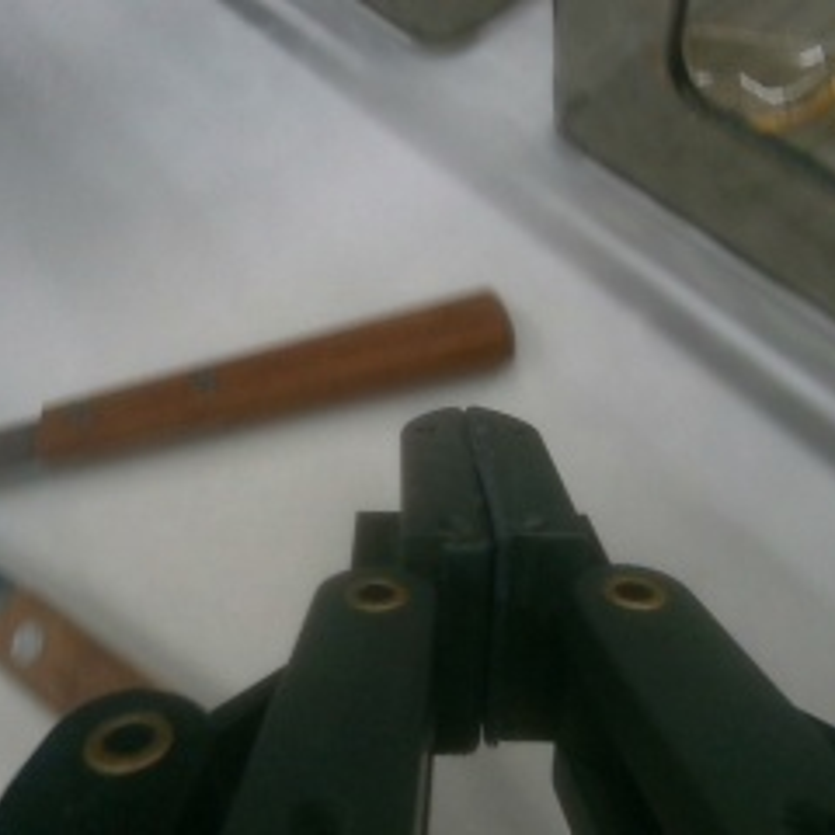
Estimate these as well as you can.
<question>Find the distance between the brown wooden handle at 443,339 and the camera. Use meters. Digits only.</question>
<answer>0.147</answer>
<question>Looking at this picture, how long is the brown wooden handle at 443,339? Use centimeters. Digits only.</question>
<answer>9.5</answer>
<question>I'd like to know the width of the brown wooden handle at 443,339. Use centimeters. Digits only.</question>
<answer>1.3</answer>
